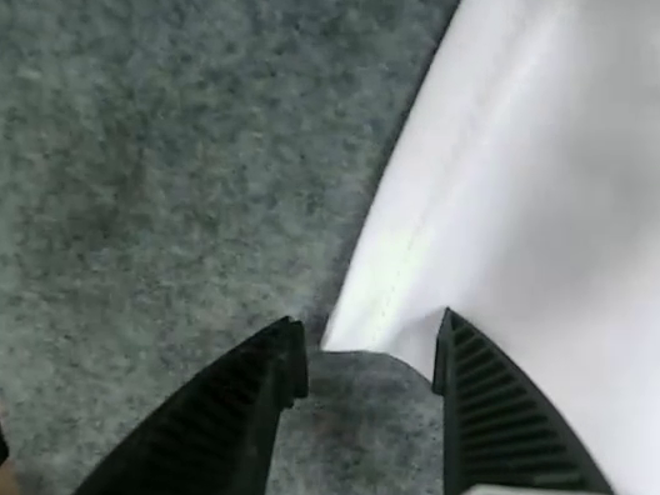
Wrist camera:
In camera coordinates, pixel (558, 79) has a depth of 10.1 cm.
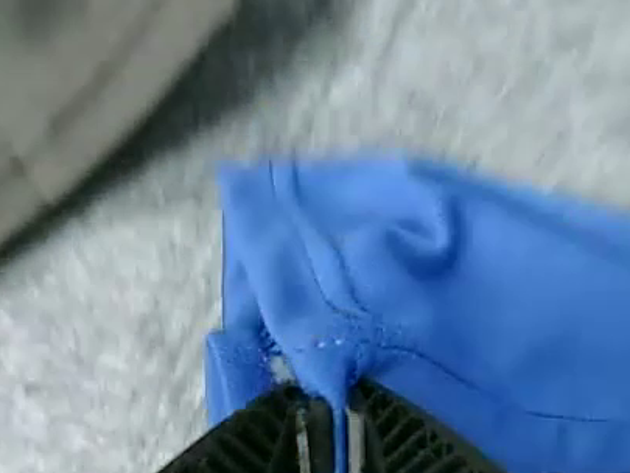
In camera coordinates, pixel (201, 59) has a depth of 18.8 cm.
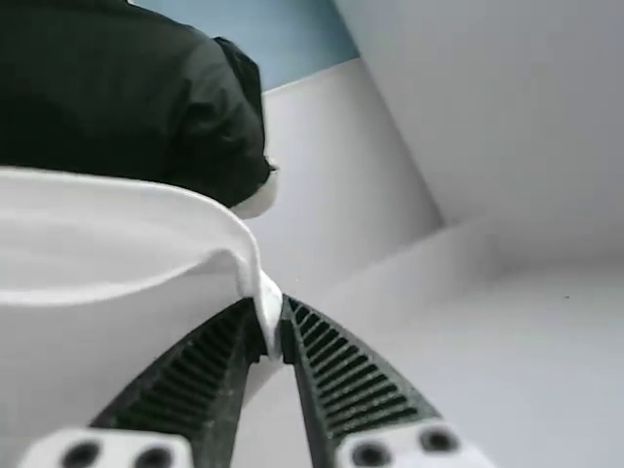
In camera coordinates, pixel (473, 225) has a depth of 109.6 cm.
